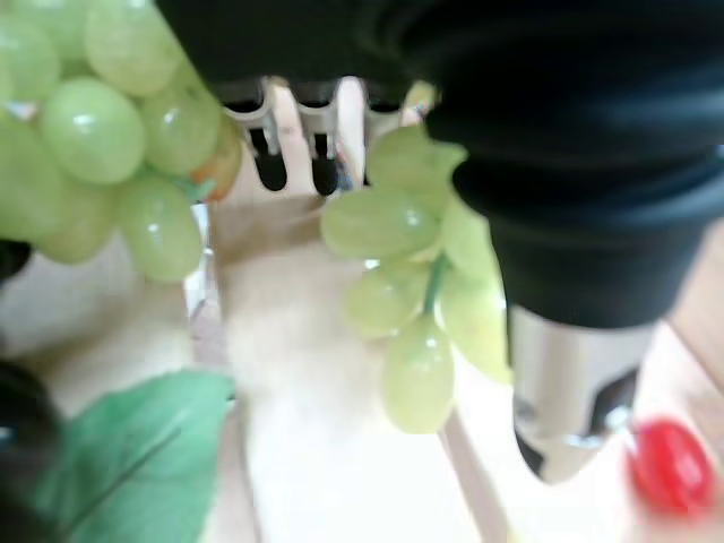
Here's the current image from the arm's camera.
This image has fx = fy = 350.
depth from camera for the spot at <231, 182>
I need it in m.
0.153 m
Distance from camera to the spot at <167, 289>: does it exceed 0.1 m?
yes
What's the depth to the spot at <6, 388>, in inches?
4.3 in
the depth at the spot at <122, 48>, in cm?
9.4 cm
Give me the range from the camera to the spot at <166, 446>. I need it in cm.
12.1 cm
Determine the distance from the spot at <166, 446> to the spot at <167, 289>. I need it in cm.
6.6 cm
